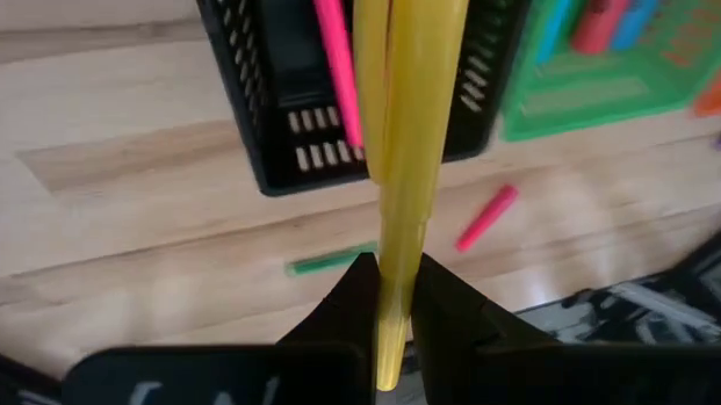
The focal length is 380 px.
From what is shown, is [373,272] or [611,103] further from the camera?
[611,103]

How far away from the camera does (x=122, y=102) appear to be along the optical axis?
0.178 metres

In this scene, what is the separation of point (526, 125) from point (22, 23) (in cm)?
21.7

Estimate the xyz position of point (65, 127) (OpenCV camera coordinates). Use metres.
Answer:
(-0.141, -0.036, 0.179)

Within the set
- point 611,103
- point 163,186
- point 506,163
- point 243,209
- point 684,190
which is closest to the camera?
point 611,103

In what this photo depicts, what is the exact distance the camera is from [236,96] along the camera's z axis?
134 mm

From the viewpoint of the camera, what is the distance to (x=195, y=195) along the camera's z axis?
23.4 centimetres

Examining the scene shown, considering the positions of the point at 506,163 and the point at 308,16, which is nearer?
the point at 308,16

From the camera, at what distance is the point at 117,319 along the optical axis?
1.026ft

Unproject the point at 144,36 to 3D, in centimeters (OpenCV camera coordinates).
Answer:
(-9.2, -7.0, 15.9)

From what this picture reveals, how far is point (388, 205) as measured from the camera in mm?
78

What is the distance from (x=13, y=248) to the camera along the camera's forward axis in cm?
22.6

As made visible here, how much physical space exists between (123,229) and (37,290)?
0.295 feet

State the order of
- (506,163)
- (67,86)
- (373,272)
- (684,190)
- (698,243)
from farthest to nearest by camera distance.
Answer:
(698,243)
(684,190)
(506,163)
(67,86)
(373,272)

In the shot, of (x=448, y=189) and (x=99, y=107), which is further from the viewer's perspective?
(x=448, y=189)

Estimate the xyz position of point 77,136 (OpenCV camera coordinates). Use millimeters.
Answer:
(-140, -33, 184)

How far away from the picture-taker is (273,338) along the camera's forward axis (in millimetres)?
422

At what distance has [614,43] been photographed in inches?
8.05

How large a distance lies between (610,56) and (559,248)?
28.4 centimetres

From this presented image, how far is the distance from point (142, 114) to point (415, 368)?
49.3 centimetres

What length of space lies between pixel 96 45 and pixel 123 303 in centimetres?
21.8

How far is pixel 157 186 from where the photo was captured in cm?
22.1

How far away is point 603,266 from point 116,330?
0.593 m
